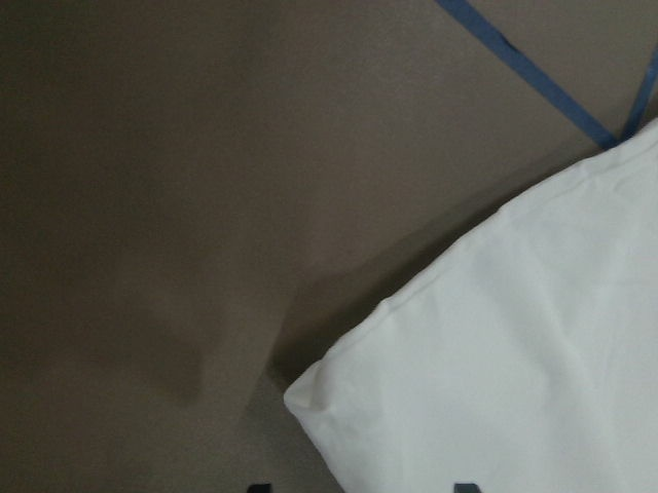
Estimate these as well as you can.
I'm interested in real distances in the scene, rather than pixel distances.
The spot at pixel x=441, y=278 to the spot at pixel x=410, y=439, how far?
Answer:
Best guess: 7 centimetres.
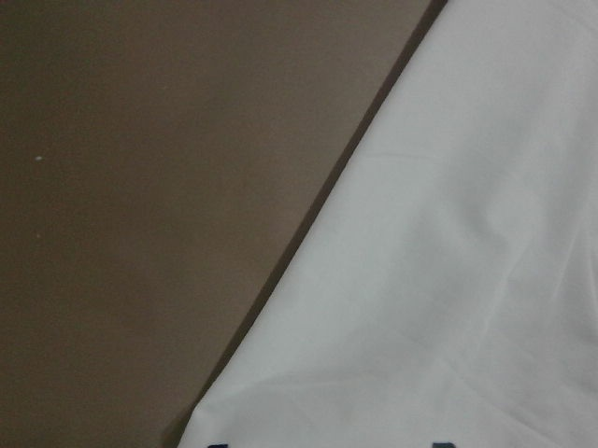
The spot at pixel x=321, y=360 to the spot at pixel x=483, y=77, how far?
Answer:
Best guess: 20 centimetres.
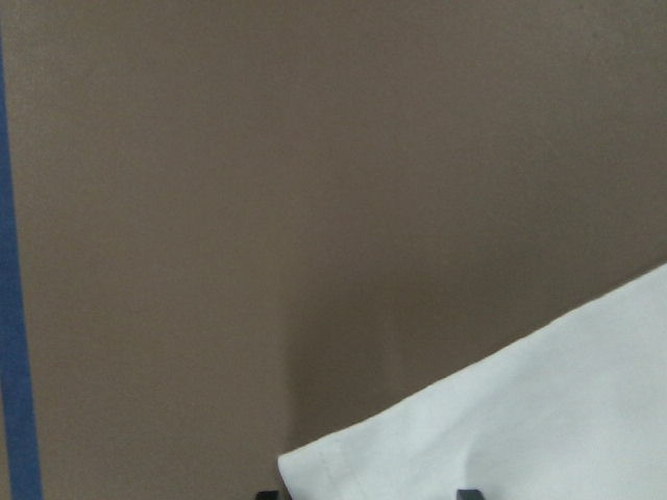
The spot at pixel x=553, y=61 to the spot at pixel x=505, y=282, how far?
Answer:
Best guess: 8 centimetres.
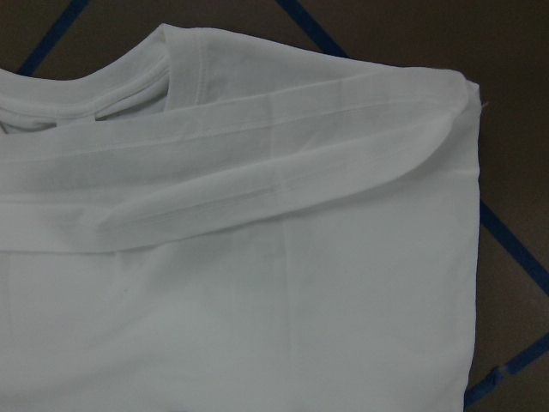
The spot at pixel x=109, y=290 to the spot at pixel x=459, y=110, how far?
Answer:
Best guess: 27 centimetres.
